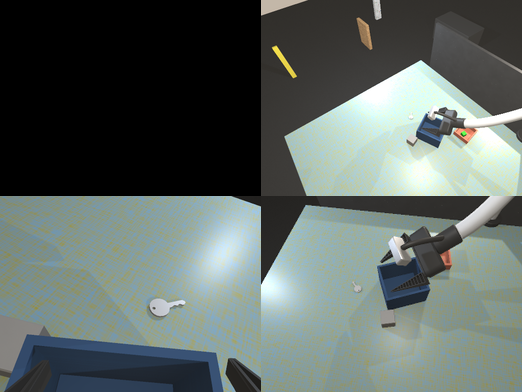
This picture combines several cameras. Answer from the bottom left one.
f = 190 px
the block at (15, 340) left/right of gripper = left
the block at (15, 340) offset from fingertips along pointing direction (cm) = 5.4
